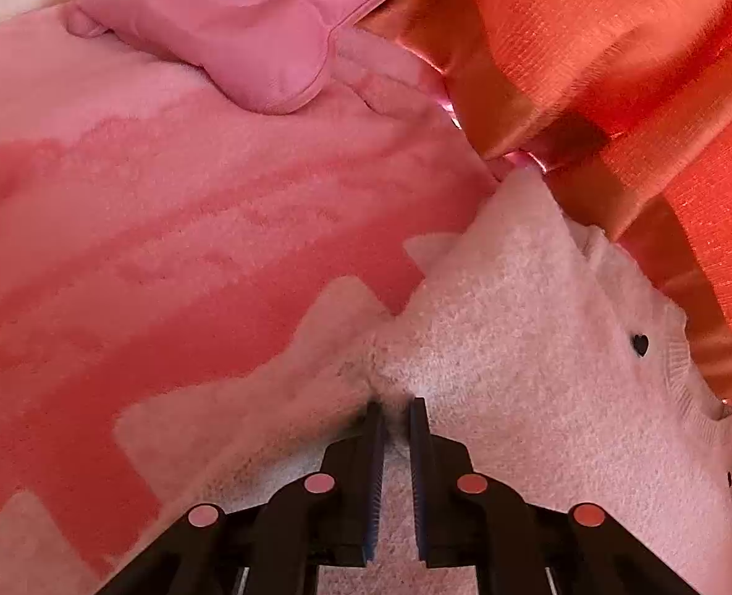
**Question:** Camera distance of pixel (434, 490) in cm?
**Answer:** The depth at pixel (434, 490) is 7.7 centimeters.

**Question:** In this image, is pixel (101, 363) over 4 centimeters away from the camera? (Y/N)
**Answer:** Y.

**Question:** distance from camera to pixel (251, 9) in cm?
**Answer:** The distance from the camera to pixel (251, 9) comes out to 15.0 centimeters.

